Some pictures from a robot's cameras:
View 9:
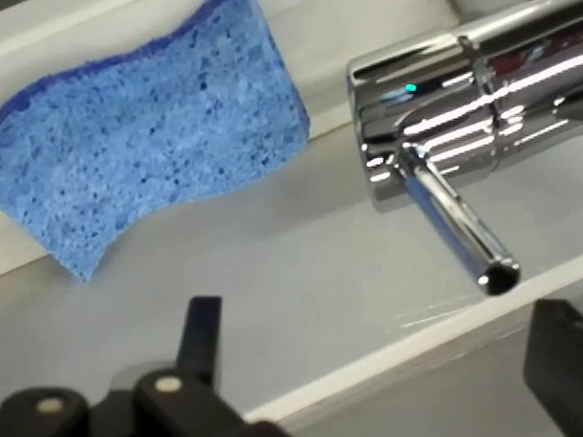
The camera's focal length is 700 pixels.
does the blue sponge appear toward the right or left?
Left
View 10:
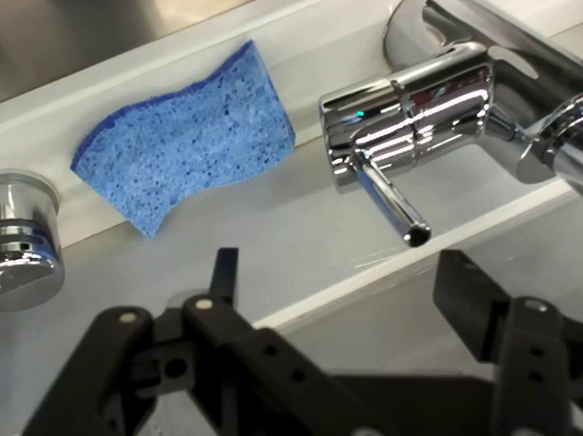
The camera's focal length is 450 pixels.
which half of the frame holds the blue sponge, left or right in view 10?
Left
